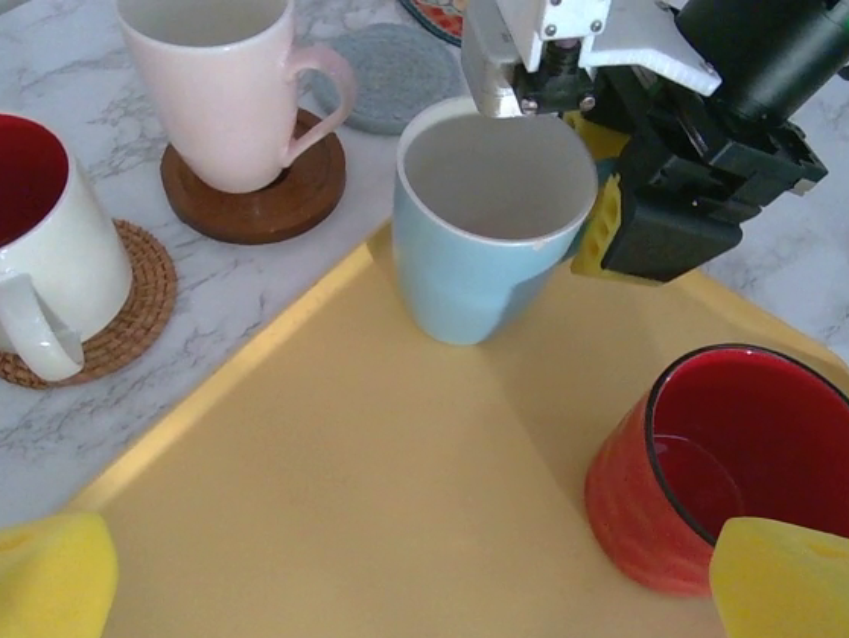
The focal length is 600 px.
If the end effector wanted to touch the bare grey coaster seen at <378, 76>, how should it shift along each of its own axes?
Left by 0.028 meters; up by 0.043 meters; forward by 0.385 meters.
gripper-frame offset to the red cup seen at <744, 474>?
Right by 0.156 meters; down by 0.111 meters; forward by 0.152 meters.
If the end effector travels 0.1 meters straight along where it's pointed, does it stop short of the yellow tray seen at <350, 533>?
Yes.
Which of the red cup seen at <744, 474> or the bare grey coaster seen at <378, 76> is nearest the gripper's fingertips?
red cup
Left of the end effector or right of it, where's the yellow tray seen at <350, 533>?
left
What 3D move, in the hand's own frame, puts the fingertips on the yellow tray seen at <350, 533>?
Left by 0.029 meters; down by 0.129 meters; forward by 0.129 meters.
